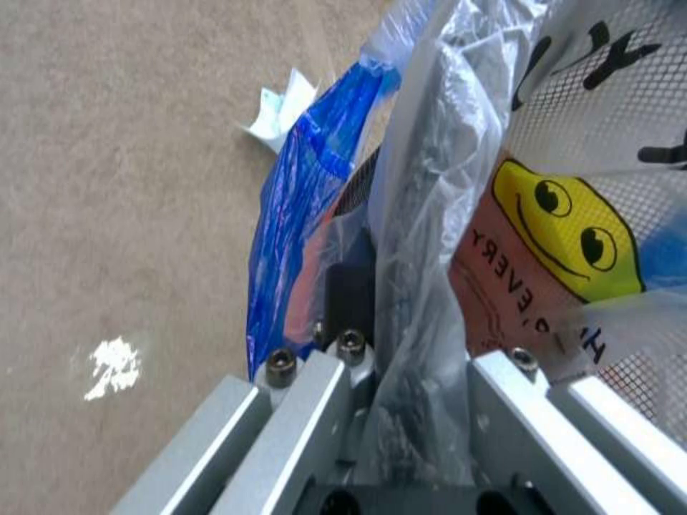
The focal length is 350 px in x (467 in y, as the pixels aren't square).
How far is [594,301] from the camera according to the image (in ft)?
0.62

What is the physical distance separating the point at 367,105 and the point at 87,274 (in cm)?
38.8

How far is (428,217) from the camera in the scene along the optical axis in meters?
0.09

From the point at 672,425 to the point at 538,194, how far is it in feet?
0.35

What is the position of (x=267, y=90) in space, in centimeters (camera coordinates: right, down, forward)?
(-11.4, -18.7, 52.6)

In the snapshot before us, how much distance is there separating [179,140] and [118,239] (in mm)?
126

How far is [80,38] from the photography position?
1.501 ft

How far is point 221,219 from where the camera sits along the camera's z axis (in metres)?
0.45

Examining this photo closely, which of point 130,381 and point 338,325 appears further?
point 130,381

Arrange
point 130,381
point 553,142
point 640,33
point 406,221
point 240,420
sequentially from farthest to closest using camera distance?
point 130,381 > point 553,142 > point 640,33 > point 406,221 > point 240,420

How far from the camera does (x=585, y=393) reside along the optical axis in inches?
2.97

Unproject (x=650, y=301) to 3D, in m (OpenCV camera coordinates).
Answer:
(0.149, 0.017, 0.169)

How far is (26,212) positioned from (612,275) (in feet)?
1.74

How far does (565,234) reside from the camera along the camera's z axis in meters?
0.19

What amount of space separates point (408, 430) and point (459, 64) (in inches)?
2.87

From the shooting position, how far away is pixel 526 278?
0.21 meters

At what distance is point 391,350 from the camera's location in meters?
0.10

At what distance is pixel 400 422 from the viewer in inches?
3.66

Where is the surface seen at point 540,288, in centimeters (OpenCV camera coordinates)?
(11.9, 1.5, 21.1)

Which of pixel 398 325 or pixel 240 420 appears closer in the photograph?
pixel 240 420

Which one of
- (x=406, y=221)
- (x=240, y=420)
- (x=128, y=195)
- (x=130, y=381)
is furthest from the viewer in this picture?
(x=128, y=195)

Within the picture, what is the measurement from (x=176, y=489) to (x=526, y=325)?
215 millimetres

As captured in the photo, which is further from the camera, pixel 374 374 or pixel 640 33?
pixel 640 33
